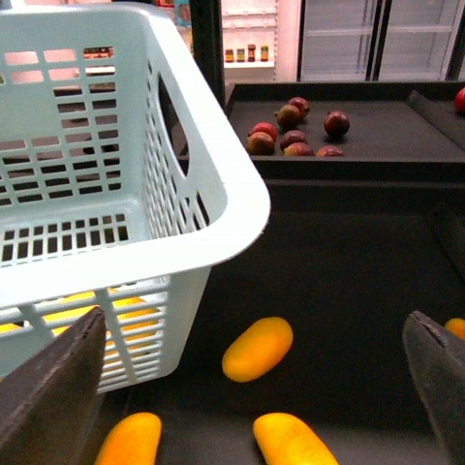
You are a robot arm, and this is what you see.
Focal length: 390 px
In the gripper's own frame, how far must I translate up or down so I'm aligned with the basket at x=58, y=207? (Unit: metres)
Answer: It's 0.103m down.
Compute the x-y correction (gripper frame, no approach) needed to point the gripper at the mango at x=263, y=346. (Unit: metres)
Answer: It's 0.044m right and 0.316m down.
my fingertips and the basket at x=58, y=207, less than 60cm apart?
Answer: yes
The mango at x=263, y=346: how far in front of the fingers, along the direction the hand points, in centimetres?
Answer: Roughly 29.9cm ahead of the tips.
